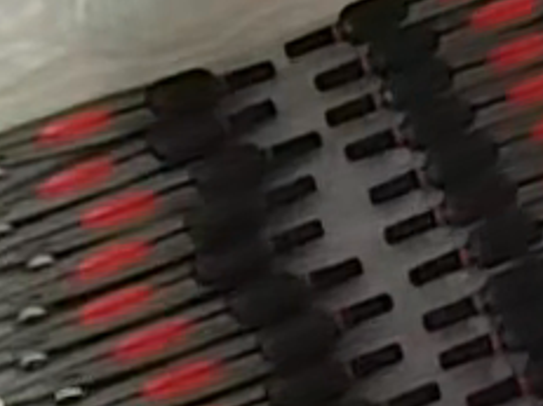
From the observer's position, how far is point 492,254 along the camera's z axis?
469mm

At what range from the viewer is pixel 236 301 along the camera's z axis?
0.472 m

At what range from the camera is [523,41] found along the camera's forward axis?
1.620ft

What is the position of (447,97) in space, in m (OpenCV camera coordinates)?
(0.059, -0.035, 0.491)

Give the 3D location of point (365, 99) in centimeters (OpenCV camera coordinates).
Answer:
(3.2, -3.5, 49.8)

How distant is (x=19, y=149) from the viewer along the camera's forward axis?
493 mm

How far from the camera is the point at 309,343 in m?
0.465

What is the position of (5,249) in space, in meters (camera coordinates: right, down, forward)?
(-0.084, 0.015, 0.481)

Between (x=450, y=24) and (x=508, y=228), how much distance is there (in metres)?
0.077

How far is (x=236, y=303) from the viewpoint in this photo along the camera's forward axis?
1.547ft

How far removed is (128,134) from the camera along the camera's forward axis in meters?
0.495

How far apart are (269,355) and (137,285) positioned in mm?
49

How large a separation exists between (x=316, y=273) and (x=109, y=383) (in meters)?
0.073

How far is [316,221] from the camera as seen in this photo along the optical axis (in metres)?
0.482

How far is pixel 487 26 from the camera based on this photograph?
0.497 m

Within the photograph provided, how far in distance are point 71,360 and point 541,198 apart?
15.8 centimetres

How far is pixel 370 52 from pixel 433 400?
122 millimetres

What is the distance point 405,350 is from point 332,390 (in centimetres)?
2.7
